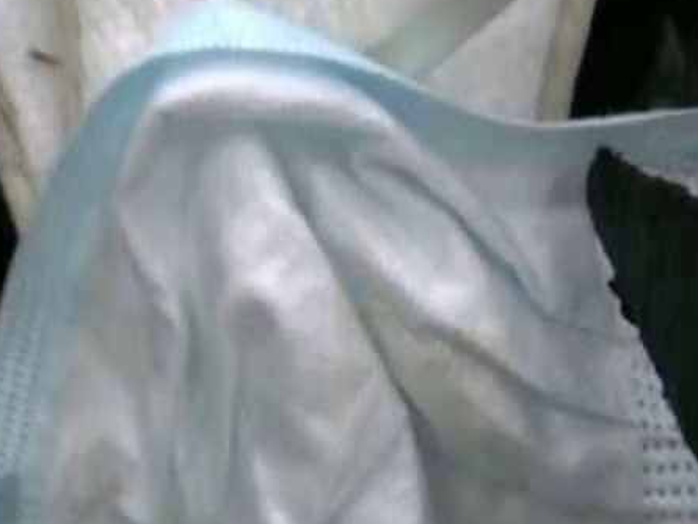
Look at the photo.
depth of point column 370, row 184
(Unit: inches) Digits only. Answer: 5.3
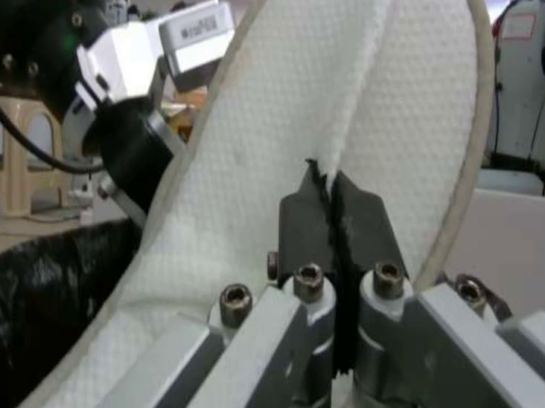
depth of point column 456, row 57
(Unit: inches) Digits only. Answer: 5.6
